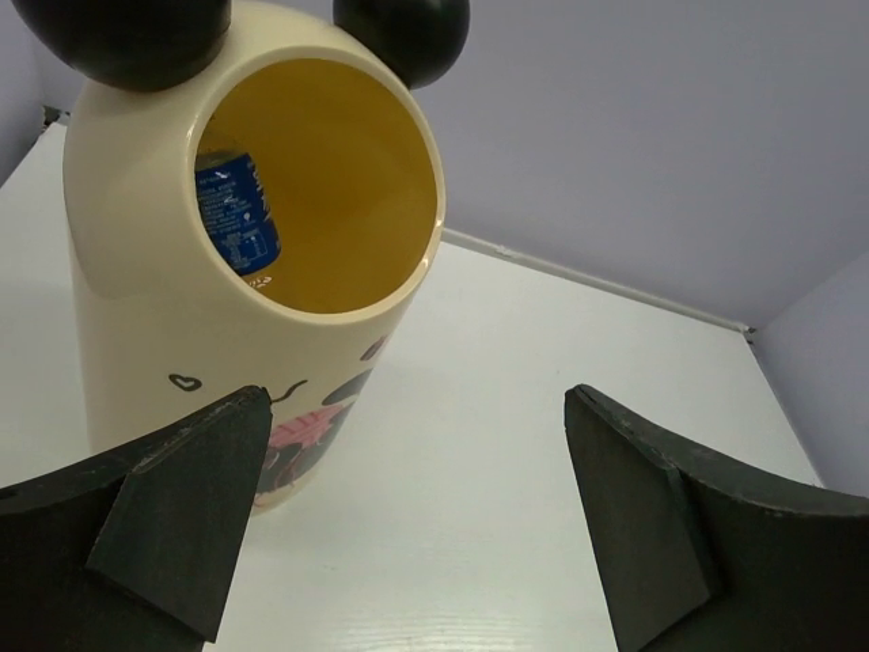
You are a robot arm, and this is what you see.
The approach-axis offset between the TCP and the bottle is 18.0 cm.
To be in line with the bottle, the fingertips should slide 11.6 cm left.
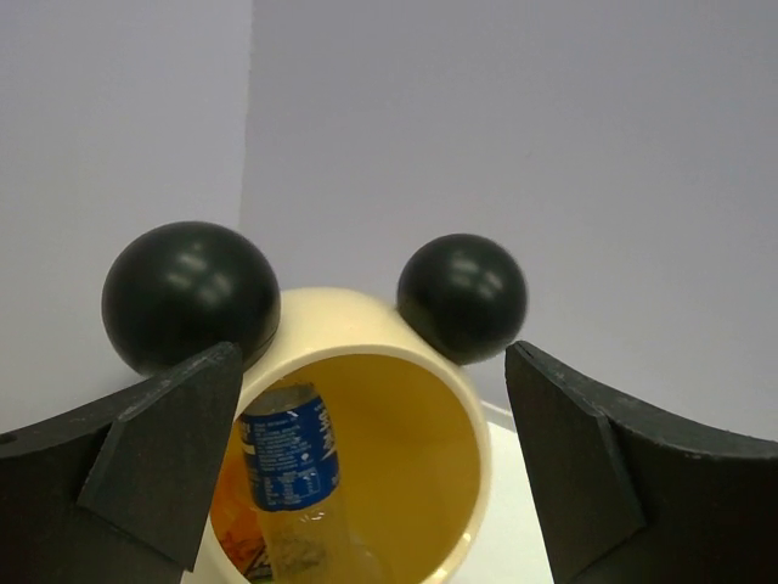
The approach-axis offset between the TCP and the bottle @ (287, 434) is 4.3 cm.
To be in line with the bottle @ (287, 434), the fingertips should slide 6.1 cm left.
